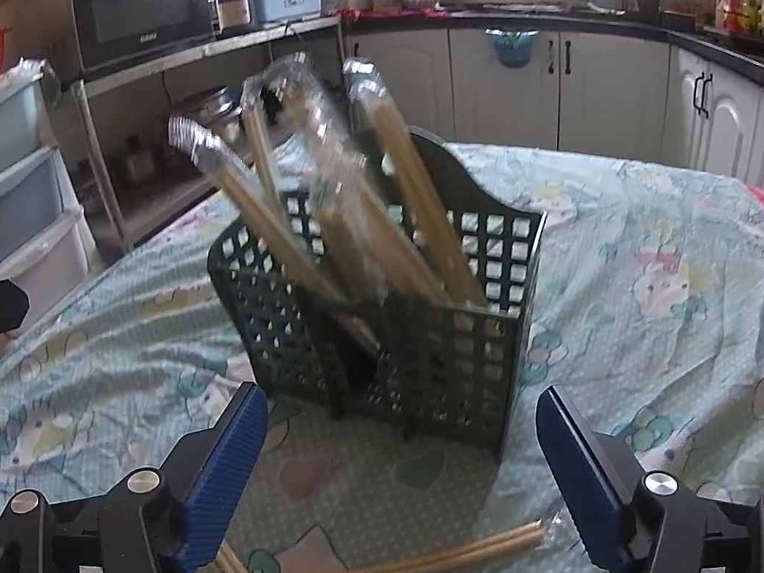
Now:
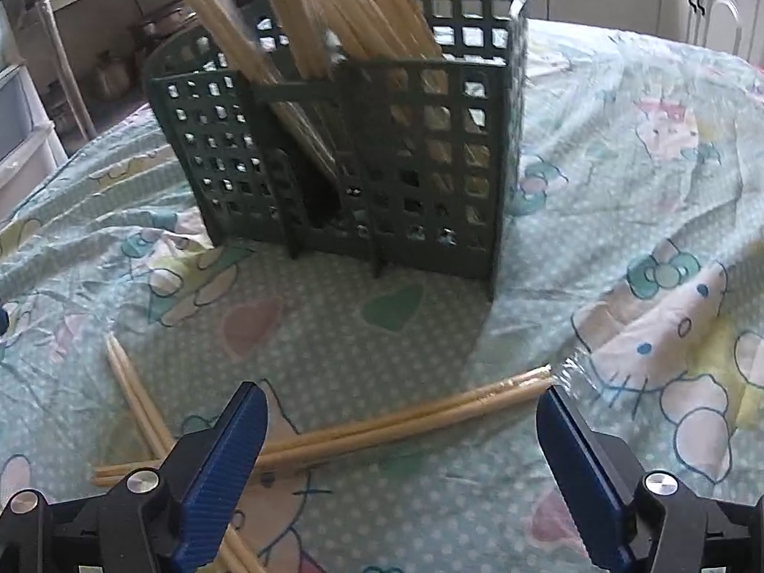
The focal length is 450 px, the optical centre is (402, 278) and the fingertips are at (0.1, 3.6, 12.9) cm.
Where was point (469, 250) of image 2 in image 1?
[483, 429]
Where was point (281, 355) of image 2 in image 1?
[331, 506]
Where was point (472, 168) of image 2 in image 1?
[489, 380]
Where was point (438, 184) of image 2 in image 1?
[461, 387]
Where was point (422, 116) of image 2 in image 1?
[452, 344]
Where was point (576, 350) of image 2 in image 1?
[561, 509]
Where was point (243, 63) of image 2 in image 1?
[302, 278]
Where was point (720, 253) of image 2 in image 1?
[692, 415]
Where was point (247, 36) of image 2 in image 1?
[307, 257]
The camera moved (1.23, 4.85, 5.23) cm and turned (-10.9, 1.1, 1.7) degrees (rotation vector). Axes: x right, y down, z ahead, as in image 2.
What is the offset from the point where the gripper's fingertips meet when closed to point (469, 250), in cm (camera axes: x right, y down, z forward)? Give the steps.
In image 1: (483, 429)
Lens distortion: too large to triangulate
Estimated depth ≈ 19.5 cm
Right of the camera = (x - centre x) · depth / focal length = (469 - 402) · 19.5 / 450 = 2.9 cm
Down from the camera = (y - centre y) · depth / focal length = (250 - 278) · 19.5 / 450 = -1.2 cm
From the fingertips = (right, down, depth) - fingertips = (2.9, -1.2, 19.5) - (0.1, 3.6, 12.9) = (2.8, -4.8, 6.6) cm
Between the fingers? no
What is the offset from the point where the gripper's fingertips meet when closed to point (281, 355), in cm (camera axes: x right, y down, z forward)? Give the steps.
In image 1: (331, 506)
Lens distortion: too large to triangulate
Estimated depth ≈ 18.9 cm
Right of the camera ≈ -5.2 cm
Down from the camera ≈ 3.4 cm
From the fingertips = (right, down, depth) - fingertips = (-5.2, 3.4, 18.9) - (0.1, 3.6, 12.9) = (-5.3, -0.2, 6.0) cm
Between the fingers? no
